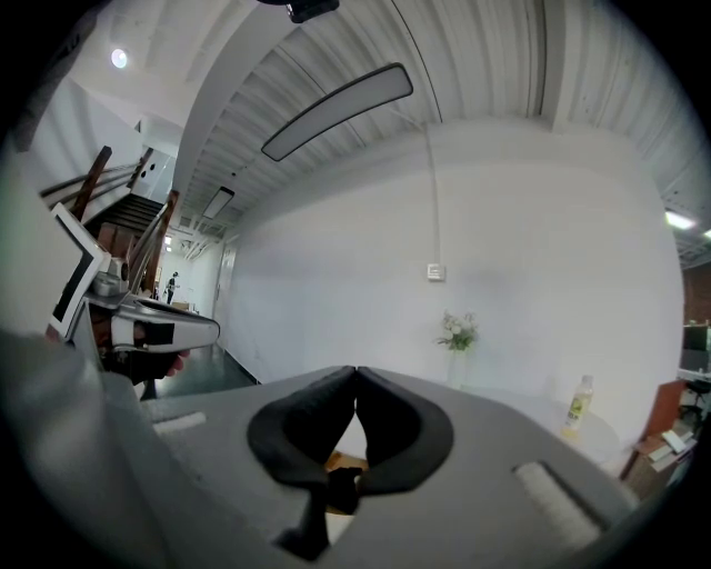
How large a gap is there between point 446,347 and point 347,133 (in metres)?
1.80

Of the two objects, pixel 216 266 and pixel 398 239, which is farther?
pixel 216 266

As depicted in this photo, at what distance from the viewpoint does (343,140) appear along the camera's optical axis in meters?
1.27

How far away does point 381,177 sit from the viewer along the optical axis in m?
1.15

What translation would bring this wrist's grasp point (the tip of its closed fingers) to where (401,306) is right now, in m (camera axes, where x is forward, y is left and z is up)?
(0.820, -0.259, -0.065)

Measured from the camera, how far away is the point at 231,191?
1626 mm

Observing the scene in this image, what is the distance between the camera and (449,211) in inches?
33.81

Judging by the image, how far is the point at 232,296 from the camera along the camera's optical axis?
2264 millimetres

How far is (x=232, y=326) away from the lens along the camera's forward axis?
2146 mm

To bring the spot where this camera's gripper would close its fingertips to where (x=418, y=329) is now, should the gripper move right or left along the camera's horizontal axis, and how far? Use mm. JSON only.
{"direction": "right", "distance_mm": 334}

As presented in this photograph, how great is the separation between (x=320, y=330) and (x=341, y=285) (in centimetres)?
37.7

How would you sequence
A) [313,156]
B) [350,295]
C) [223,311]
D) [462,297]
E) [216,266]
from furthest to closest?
[216,266], [223,311], [313,156], [350,295], [462,297]

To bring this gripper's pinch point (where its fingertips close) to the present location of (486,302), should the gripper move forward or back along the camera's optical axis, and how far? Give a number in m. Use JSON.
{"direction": "forward", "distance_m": 0.592}

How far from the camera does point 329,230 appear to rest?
1332 millimetres

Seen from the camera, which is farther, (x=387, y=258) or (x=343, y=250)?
(x=343, y=250)

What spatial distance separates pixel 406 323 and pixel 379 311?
177 millimetres

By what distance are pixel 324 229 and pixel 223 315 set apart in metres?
2.49

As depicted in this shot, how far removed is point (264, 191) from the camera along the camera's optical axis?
6.850 feet

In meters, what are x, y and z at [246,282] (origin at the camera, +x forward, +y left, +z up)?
(2.041, 1.510, 0.035)

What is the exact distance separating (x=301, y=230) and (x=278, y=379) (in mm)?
1461

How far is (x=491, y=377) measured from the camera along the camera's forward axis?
61.7 centimetres

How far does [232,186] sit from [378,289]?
258.5cm

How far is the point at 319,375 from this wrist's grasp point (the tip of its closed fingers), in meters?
0.02

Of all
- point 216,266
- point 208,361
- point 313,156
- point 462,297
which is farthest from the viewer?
point 216,266

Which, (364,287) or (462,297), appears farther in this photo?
(364,287)

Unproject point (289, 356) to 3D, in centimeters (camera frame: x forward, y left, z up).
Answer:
(135.9, 59.7, -62.5)

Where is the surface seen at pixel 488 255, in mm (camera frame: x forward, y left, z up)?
(723, -669, 155)
